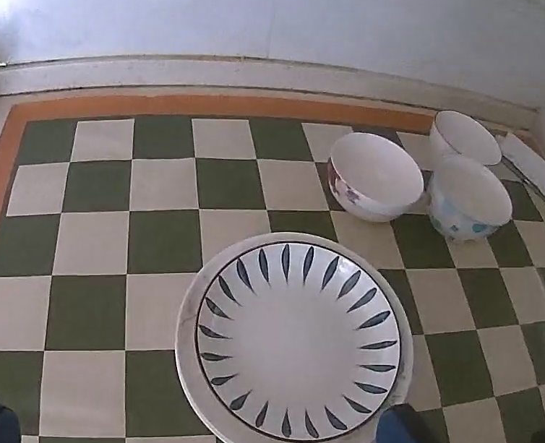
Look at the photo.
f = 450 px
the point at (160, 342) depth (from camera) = 38 cm
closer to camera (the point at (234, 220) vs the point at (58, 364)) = The point at (58, 364)
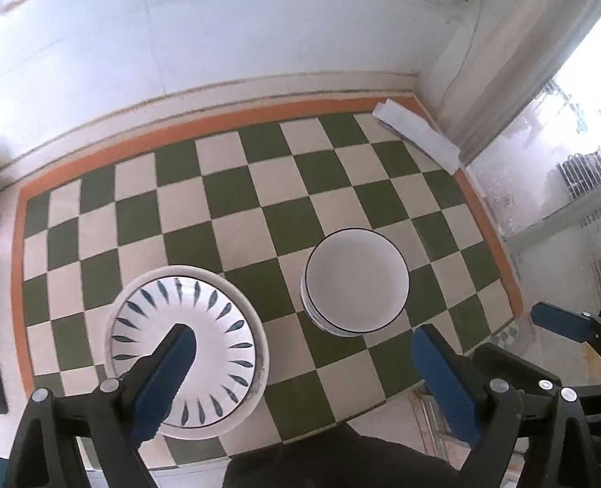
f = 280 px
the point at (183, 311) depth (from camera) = 32 cm
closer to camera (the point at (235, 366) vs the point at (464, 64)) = The point at (235, 366)
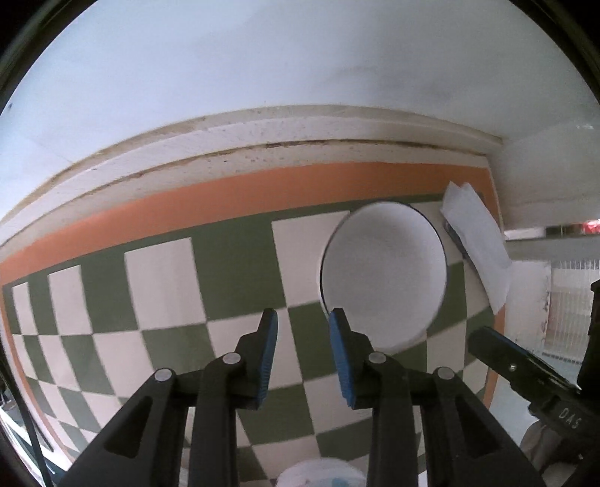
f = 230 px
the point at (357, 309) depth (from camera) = 17 cm
